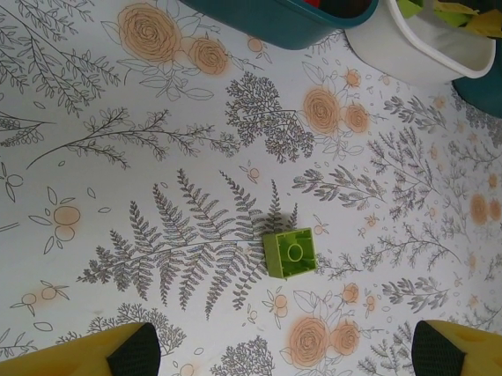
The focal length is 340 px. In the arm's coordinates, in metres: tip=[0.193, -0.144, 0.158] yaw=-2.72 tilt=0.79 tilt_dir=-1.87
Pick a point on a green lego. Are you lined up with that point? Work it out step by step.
Green lego: pixel (288, 250)
Where the gripper would land if it went straight down: (154, 289)
Offset right in the image ≈ 0.086 m
Offset up in the image ≈ 0.024 m
Image right, in the arm's axes = (cos(yaw), sin(yaw)) = (cos(-2.72), sin(-2.72)) = (-0.912, -0.409)
Image up, in the arm's axes = (-sin(yaw), cos(yaw)) = (0.409, -0.912)
Move = offset right · image right + offset up · image up = 0.086 · (-0.912, -0.409) + 0.024 · (0.409, -0.912) = (-0.069, -0.057) m
Goal = tip + move = (0.193, -0.144) + (-0.069, -0.057) = (0.124, -0.201) m
Length of the move = √((-0.069)² + (-0.057)²) = 0.089 m
Lined up (within 0.02 m)? 0.089 ≥ 0.02, so no
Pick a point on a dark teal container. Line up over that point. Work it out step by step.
Dark teal container: pixel (288, 24)
Where the gripper would land if it went straight down: (154, 289)
Offset right in the image ≈ 0.073 m
Offset up in the image ≈ 0.180 m
Image right, in the arm's axes = (cos(yaw), sin(yaw)) = (cos(-2.72), sin(-2.72)) = (-0.912, -0.409)
Image up, in the arm's axes = (-sin(yaw), cos(yaw)) = (0.409, -0.912)
Move = offset right · image right + offset up · image up = 0.073 · (-0.912, -0.409) + 0.180 · (0.409, -0.912) = (0.007, -0.194) m
Goal = tip + move = (0.193, -0.144) + (0.007, -0.194) = (0.200, -0.338) m
Length of the move = √(0.007² + (-0.194)²) = 0.194 m
Lined up already (within 0.02 m)? 0.194 ≥ 0.02, so no
